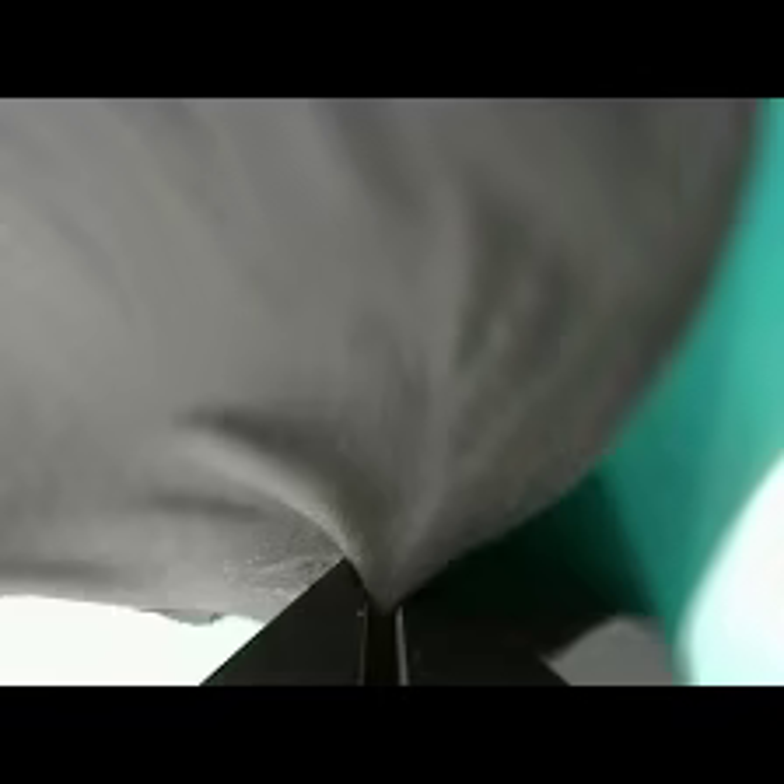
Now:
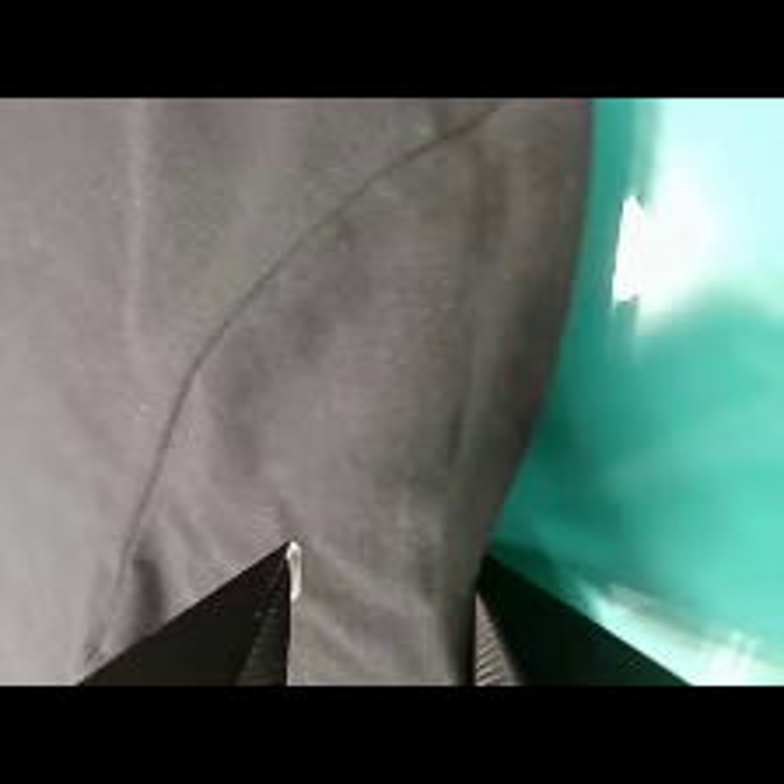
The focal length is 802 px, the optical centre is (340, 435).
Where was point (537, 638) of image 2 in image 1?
on the gripper
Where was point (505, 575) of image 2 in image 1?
on the gripper
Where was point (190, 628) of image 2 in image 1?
on the gripper
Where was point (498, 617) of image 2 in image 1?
on the gripper
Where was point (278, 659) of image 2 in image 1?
on the gripper
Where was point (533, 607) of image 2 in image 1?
on the gripper
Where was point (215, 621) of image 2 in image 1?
on the gripper
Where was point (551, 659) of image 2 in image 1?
on the gripper
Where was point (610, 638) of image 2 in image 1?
on the gripper
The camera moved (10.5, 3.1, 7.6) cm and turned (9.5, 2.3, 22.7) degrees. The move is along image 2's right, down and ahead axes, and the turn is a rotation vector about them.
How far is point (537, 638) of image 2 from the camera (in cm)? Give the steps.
Match in image 1: it moves with the camera, so can't triangulate
Depth by eye ~ 11.9 cm
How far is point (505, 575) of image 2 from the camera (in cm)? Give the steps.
Match in image 1: it moves with the camera, so can't triangulate
Depth by eye ~ 14.2 cm
